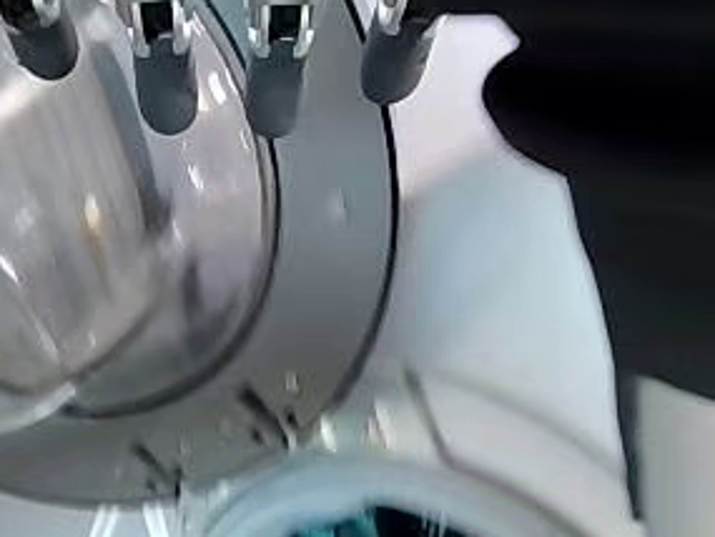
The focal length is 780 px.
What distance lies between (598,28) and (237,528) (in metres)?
0.498

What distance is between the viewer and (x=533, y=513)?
416 millimetres

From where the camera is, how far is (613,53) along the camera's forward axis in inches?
2.85

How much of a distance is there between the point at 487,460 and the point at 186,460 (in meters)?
0.175

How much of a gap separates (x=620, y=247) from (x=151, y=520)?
0.516 m

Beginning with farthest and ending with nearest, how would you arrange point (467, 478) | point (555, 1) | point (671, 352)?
1. point (467, 478)
2. point (671, 352)
3. point (555, 1)

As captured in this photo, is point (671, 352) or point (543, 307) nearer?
point (671, 352)

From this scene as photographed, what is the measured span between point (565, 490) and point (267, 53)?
0.308 metres

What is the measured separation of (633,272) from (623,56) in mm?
25

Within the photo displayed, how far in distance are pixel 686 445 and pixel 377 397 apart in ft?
1.190

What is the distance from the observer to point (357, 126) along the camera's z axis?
351 mm

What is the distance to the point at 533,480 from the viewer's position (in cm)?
41.5

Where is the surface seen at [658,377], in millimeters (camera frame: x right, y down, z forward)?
(33, 12, 96)

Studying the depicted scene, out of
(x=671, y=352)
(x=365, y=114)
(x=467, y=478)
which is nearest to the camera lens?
(x=671, y=352)

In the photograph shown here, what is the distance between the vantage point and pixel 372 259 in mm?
385

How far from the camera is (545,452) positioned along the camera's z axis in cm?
41.2

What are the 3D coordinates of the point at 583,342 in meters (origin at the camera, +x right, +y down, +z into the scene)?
(0.108, 0.037, 0.410)

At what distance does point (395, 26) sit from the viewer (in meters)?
0.155

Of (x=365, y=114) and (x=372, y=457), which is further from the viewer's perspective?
(x=372, y=457)

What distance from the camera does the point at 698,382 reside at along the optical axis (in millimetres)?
93

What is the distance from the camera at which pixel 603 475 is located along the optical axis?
0.399 m

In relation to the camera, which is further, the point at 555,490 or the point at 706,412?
the point at 555,490

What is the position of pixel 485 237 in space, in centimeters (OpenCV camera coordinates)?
(6.6, -1.7, 43.5)
